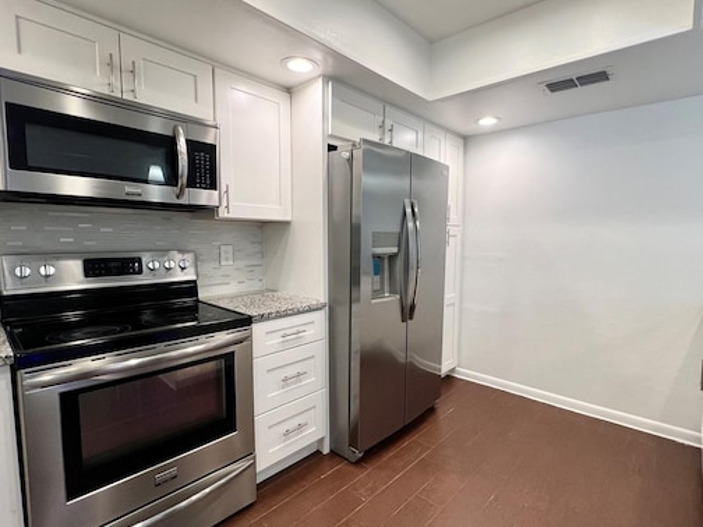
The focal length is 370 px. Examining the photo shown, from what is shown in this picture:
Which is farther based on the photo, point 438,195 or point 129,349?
point 438,195

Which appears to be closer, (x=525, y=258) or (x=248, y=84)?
(x=248, y=84)

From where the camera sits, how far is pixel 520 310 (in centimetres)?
294

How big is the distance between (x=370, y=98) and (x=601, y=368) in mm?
2475

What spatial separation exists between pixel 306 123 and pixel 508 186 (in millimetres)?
1745

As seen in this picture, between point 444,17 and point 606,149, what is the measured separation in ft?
4.74

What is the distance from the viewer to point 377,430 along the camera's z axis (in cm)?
221

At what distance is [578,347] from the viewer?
265 cm

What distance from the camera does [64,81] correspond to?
156cm

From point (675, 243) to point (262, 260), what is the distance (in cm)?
270

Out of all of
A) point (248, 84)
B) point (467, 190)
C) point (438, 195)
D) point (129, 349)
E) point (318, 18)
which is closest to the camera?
point (129, 349)

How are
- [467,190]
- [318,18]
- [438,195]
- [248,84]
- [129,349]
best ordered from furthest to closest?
[467,190] > [438,195] > [248,84] > [318,18] > [129,349]

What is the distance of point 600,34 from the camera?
169 centimetres

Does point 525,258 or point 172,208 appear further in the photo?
point 525,258

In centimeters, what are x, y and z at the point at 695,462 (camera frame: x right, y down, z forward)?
(205, 118, 205)

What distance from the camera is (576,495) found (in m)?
1.82

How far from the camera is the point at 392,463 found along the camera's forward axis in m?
2.15

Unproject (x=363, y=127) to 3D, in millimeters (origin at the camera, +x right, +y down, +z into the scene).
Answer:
(83, -848, 2333)

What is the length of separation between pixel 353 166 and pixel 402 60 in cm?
73

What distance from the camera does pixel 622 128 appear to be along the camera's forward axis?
240 cm

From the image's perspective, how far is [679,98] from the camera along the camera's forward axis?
218cm

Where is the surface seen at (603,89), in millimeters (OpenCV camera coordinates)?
(1485, -1021, 2091)

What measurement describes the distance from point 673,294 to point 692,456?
99cm
